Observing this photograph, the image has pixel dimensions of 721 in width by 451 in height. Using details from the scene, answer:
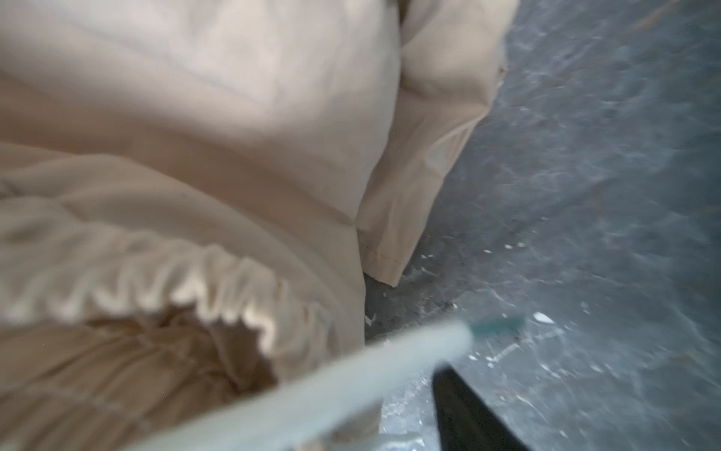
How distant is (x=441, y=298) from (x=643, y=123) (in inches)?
6.52

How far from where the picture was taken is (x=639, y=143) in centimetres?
15.9

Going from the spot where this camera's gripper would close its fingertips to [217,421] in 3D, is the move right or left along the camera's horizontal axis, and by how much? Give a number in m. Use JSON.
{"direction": "left", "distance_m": 0.026}

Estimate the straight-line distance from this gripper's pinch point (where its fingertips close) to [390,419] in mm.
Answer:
140

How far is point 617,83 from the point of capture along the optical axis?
173mm

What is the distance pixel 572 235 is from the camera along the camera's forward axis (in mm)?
165

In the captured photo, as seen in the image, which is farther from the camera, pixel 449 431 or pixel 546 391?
pixel 546 391

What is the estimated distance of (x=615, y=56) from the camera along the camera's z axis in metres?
0.177

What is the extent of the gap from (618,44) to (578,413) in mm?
229

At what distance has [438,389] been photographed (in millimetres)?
89

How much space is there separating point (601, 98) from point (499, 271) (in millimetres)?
132

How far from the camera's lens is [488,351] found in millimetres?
173

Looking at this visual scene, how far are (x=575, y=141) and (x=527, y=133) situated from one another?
0.030 metres

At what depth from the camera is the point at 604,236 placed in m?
0.156

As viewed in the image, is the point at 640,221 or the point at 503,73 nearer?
the point at 640,221

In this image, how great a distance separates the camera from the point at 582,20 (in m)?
0.195

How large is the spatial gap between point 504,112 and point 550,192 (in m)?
0.074

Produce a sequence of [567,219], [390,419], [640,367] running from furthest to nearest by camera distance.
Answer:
[390,419], [567,219], [640,367]

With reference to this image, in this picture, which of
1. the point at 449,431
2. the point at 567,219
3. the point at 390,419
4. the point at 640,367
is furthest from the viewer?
the point at 390,419

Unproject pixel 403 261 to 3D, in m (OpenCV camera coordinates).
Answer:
(0.051, 0.030, 0.223)

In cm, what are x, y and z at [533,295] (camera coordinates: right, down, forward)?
(12.4, 4.3, 16.8)

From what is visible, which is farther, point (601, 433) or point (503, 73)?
point (503, 73)

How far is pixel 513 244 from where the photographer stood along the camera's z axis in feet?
0.594

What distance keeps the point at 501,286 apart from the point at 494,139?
11.1cm

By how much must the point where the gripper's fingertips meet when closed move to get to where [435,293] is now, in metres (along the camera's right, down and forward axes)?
(0.072, 0.000, 0.107)

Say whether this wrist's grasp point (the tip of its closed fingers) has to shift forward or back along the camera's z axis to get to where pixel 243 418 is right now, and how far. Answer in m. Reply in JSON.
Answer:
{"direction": "back", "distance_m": 0.044}

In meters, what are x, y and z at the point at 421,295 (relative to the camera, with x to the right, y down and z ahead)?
(0.062, 0.054, 0.207)
